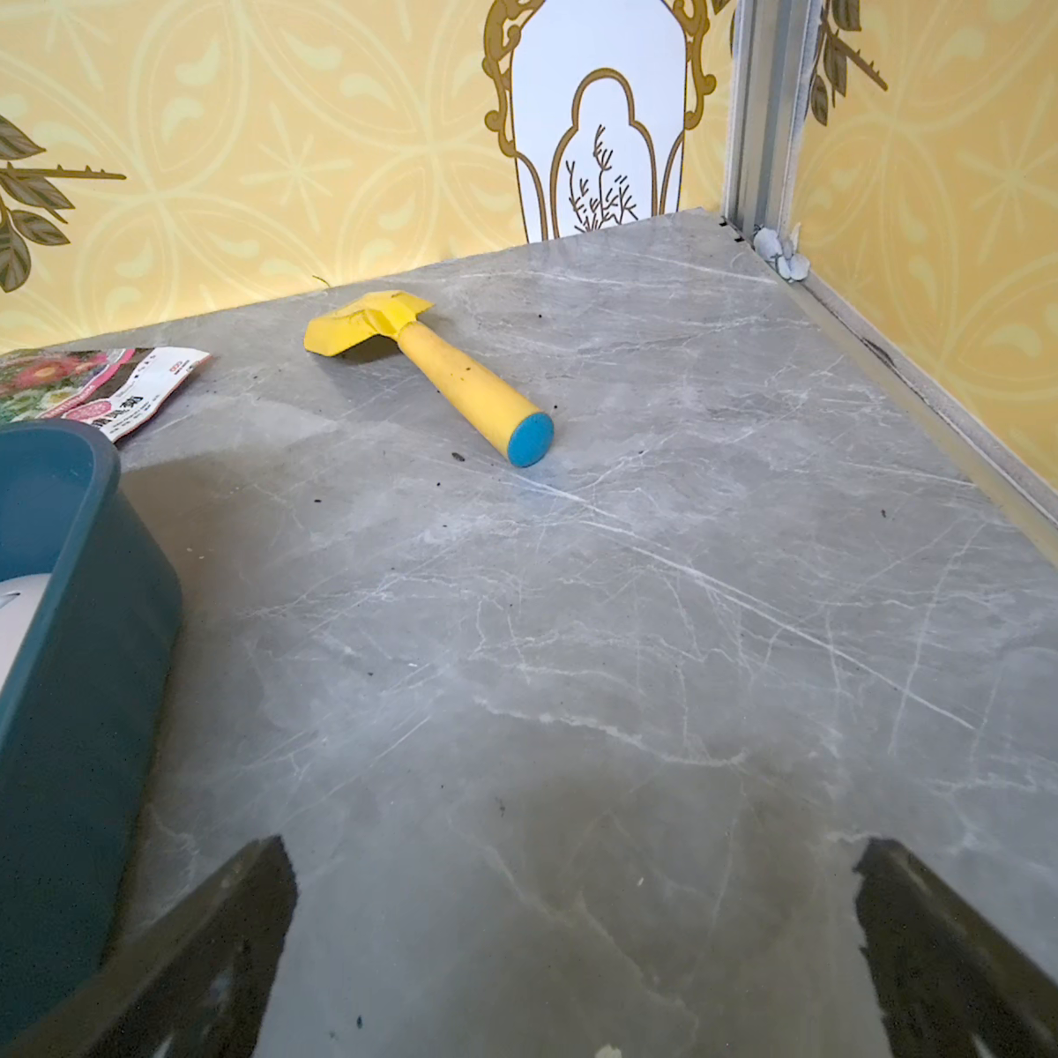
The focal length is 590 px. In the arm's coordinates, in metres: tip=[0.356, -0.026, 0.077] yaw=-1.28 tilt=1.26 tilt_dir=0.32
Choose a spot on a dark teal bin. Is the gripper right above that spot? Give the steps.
Dark teal bin: pixel (26, 883)
Going straight down, the gripper lands at: (584, 974)
Gap right in the image ~ -0.118 m
Gap up in the image ~ 0.008 m
Image right, in the arm's axes = (cos(yaw), sin(yaw)) = (cos(-1.28), sin(-1.28)) = (0.287, -0.958)
Image up, in the arm's axes = (-sin(yaw), cos(yaw)) = (0.958, 0.287)
Move = gap right * image right + gap up * image up = -0.118 * (0.287, -0.958) + 0.008 * (0.958, 0.287) = (-0.026, 0.115) m
New position = tip + move = (0.356, -0.026) + (-0.026, 0.115) = (0.330, 0.089) m
Length of the move = sqrt((-0.026)**2 + 0.115**2) = 0.118 m
Lined up (within 0.02 m)? 0.118 >= 0.02, so no
